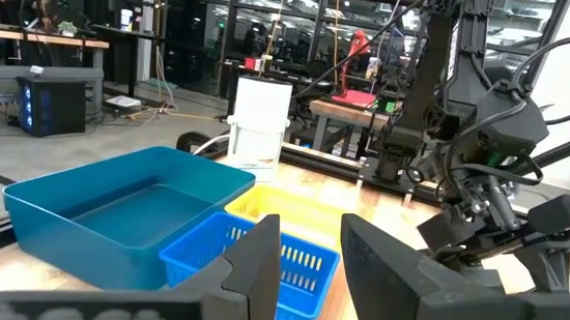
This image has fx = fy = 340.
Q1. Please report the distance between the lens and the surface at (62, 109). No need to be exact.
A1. 9 ft

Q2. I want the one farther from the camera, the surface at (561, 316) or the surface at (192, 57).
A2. the surface at (192, 57)

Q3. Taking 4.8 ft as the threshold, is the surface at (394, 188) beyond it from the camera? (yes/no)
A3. no

